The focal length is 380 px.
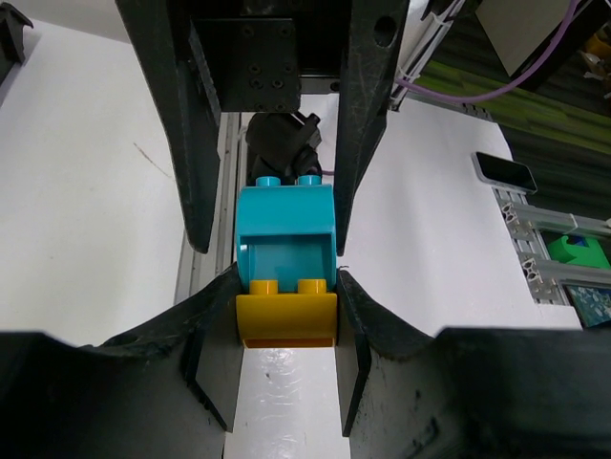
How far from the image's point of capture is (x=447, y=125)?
0.809 m

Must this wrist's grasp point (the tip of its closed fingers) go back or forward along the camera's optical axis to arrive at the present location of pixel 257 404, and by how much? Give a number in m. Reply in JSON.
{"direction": "forward", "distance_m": 0.254}

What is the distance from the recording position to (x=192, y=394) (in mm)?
77

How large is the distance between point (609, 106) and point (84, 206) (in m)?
4.444

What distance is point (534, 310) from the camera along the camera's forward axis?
0.620 meters

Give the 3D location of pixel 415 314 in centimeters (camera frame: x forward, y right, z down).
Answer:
(53.9, 15.9, 11.7)

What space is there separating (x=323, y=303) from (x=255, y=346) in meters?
0.030

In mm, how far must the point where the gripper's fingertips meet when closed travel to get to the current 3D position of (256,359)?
310

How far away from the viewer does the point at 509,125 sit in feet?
8.656

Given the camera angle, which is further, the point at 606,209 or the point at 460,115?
the point at 606,209

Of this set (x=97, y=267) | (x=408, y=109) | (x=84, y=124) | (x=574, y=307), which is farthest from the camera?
(x=408, y=109)

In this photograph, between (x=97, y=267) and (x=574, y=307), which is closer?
(x=97, y=267)

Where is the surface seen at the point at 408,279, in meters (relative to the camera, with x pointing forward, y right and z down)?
(0.566, 0.155, 0.070)

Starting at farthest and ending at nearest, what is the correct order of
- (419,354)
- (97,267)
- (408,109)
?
(408,109) > (97,267) > (419,354)

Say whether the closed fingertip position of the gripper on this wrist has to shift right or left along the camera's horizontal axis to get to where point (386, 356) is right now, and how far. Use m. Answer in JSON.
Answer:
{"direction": "right", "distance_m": 0.019}

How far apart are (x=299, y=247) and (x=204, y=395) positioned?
5.5 centimetres

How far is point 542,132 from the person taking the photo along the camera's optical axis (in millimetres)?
2758

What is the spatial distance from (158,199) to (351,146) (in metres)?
0.420

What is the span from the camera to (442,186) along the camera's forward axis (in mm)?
701

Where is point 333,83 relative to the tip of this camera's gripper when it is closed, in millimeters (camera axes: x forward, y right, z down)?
(33, 20, -89)

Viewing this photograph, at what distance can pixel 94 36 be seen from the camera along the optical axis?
0.605 metres

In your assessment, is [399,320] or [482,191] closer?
[399,320]

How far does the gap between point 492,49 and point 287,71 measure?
3.751m

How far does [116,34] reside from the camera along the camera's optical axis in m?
0.622

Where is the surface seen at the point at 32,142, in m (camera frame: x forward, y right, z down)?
(0.476, -0.350, -0.115)

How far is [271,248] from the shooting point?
125 mm

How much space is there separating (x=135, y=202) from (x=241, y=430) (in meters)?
0.304
